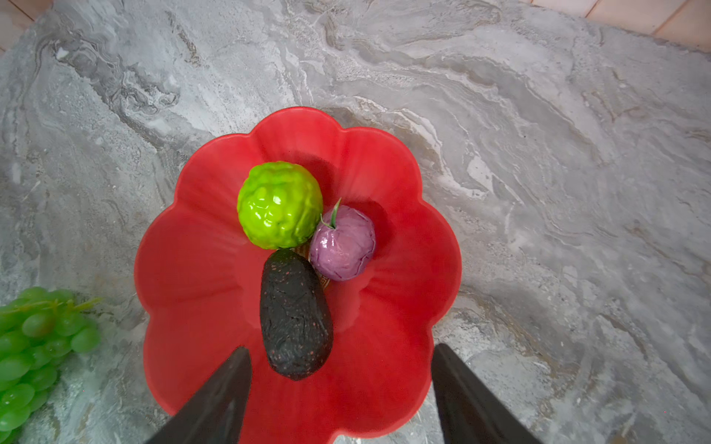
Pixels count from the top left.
From the spot where the gripper fingertips meet, where is the dark avocado? I want three numbers in centimetres, along the camera axes x right, y down, z forward. [-3.0, 1.5, 8.3]
